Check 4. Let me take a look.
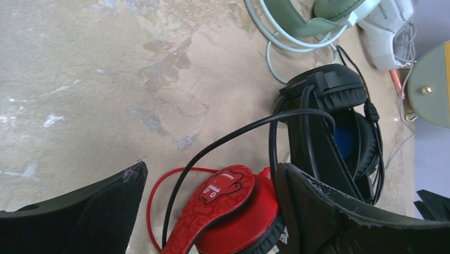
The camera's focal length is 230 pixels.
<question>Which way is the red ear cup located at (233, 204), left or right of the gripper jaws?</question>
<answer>right</answer>
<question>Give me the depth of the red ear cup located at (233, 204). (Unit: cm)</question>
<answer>about 17.4 cm</answer>
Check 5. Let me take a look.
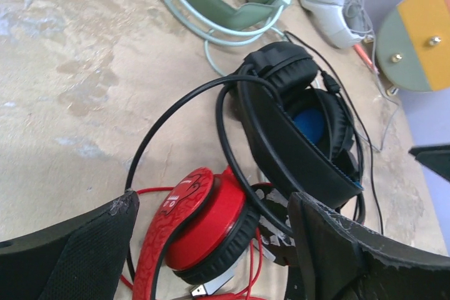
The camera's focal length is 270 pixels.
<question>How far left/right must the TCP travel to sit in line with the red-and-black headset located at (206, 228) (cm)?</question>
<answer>left 1.1 cm</answer>
